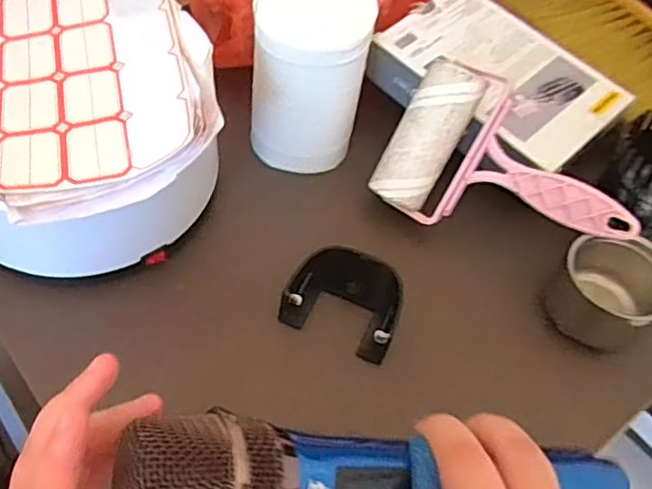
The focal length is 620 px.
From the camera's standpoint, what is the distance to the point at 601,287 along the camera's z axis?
0.461 meters

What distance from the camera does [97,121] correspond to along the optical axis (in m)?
0.364

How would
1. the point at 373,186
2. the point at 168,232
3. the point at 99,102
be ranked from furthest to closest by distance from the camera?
the point at 373,186
the point at 168,232
the point at 99,102

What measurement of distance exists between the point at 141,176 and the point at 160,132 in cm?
3.1

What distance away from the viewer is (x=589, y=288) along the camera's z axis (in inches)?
18.24

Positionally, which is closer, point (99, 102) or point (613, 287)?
point (99, 102)

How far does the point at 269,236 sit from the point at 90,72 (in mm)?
167

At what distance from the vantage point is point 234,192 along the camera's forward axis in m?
0.470

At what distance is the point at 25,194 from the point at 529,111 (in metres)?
0.356

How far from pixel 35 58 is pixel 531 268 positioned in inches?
14.28

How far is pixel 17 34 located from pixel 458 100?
0.997 ft

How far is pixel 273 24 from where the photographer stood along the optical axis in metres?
0.420

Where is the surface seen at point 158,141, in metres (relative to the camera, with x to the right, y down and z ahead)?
(-0.097, -0.059, 0.349)

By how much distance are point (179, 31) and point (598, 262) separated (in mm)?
328

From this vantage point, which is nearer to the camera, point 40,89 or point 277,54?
point 40,89

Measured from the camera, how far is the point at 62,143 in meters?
0.351

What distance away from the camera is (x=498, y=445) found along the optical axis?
0.869 ft

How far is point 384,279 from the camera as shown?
1.360 feet

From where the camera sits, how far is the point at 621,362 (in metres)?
0.434

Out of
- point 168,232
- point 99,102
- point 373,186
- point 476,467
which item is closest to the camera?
point 476,467

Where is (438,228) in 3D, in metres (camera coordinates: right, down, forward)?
(0.078, -0.011, 0.466)

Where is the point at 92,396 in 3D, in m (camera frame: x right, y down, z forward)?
(-0.089, 0.058, 0.223)
